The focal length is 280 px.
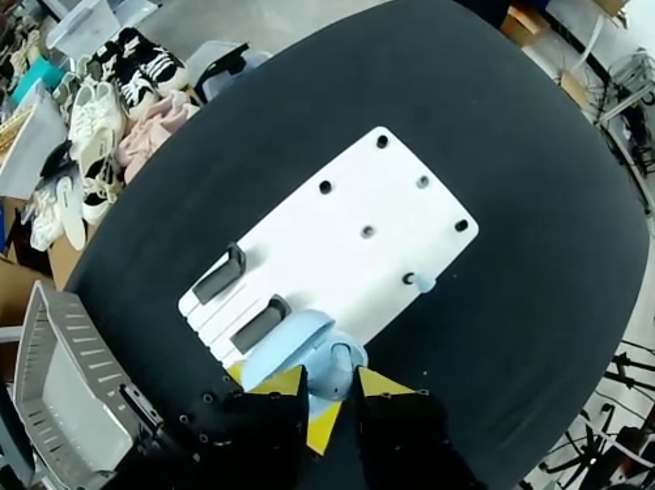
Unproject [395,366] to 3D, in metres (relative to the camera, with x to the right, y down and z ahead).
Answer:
(0.069, 0.123, 0.256)

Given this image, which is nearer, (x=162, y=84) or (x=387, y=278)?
(x=387, y=278)

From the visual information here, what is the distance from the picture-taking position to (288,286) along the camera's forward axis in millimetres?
263

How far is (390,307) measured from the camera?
0.843 ft

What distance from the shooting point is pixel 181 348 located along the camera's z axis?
0.265 m

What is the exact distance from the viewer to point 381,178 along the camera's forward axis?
276 mm

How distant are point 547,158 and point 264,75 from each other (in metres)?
0.405

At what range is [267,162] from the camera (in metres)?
0.291

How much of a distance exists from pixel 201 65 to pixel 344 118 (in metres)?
1.403

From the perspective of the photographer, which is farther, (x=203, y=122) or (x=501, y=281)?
(x=203, y=122)

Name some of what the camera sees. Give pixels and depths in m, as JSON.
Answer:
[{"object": "case", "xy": [303, 343], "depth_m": 0.099}]

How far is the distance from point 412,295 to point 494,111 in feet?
0.914

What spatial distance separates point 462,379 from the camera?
0.251 meters

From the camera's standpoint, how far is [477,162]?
0.284 metres

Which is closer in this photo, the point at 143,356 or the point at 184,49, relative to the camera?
the point at 143,356

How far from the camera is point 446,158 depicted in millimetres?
285

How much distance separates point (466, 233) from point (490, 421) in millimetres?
233

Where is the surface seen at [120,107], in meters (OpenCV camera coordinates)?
(-0.599, -0.414, 0.562)
